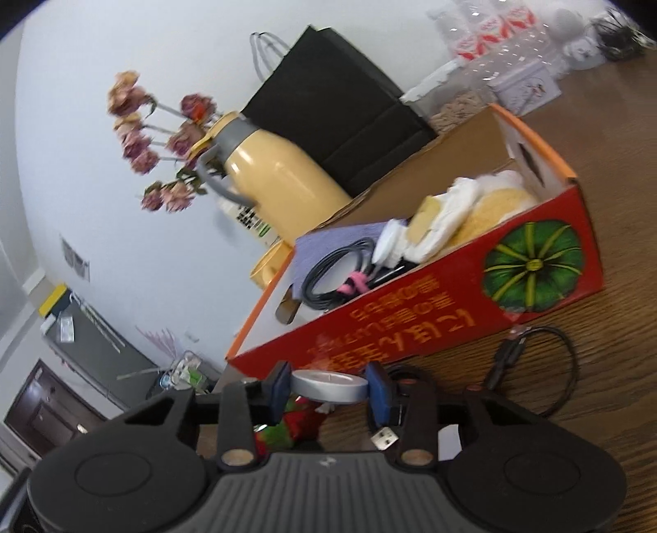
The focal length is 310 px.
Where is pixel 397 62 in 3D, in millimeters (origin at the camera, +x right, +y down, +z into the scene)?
(132, -450, 451)

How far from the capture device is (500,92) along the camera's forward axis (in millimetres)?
330

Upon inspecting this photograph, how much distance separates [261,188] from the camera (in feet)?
1.531

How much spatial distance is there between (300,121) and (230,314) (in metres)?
0.971

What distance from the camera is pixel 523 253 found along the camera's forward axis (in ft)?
0.404

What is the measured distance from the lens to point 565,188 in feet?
0.318

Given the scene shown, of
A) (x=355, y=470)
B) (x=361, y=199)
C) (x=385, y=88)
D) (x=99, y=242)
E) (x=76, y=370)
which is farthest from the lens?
(x=76, y=370)

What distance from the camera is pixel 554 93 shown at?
0.286 m

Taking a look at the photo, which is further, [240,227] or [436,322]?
[240,227]

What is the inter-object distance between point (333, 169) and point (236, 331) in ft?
3.396

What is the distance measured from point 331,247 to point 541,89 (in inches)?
16.08

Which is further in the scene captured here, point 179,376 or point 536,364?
point 179,376

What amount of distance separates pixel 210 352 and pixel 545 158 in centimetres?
183.4

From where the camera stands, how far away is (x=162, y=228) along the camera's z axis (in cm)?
104.3

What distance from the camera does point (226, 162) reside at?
0.468m

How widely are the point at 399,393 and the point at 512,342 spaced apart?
0.096m

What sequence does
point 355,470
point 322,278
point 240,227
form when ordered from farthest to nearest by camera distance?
point 240,227 > point 322,278 > point 355,470

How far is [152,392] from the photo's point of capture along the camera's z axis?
7.502ft

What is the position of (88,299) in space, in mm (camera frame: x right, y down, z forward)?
(-2087, 35, 2046)

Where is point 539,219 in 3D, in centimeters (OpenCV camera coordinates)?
(9.3, -3.4, 10.9)

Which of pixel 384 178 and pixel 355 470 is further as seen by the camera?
pixel 384 178

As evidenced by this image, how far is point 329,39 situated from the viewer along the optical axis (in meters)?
0.363

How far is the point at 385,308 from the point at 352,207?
0.812 feet
